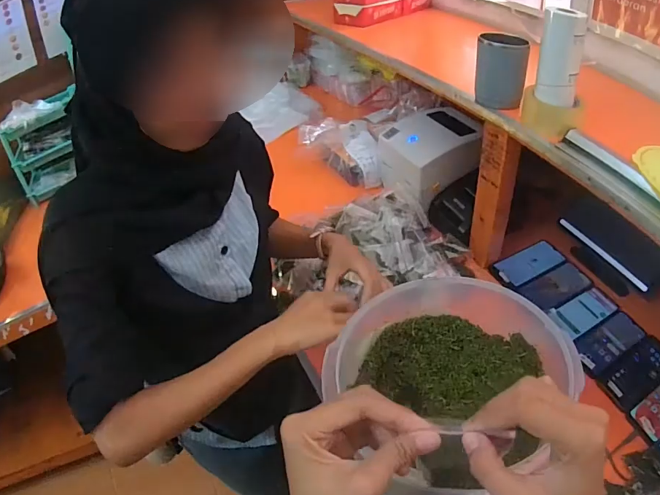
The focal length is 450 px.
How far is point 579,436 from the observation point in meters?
0.206

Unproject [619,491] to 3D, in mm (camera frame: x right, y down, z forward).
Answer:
(395, 334, 456)

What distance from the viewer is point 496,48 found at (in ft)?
2.008

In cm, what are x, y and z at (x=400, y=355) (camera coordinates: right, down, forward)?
(8.4, 12.9, 52.2)

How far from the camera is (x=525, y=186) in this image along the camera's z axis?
0.998 metres

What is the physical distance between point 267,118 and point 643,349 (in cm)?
118.8

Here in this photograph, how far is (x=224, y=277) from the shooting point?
0.540 metres

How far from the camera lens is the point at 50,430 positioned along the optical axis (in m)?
1.428

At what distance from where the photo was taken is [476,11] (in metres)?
1.181

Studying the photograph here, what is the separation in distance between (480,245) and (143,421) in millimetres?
666

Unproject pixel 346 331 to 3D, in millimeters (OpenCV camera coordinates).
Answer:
(18, 89, 470)

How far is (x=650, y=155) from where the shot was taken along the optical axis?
0.489 m

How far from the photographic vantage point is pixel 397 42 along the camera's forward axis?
51.59 inches

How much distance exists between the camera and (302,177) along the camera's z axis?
109.8 centimetres
